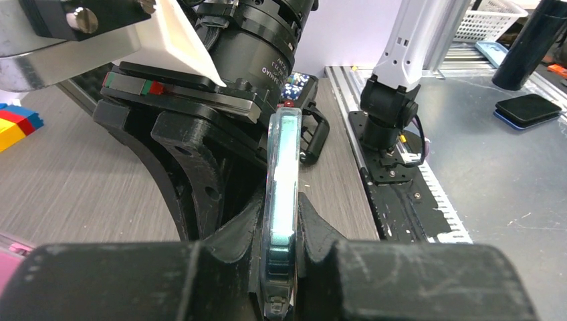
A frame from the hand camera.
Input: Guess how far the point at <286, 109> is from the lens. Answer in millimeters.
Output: about 118 millimeters
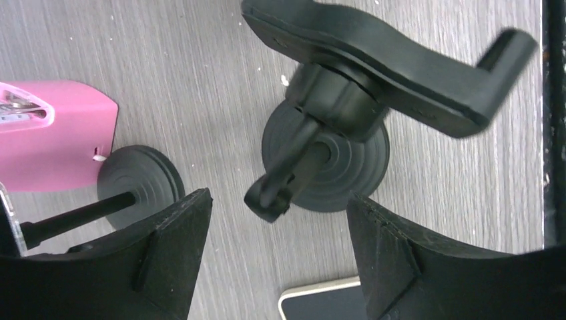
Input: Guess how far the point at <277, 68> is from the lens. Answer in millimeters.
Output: about 262 millimeters
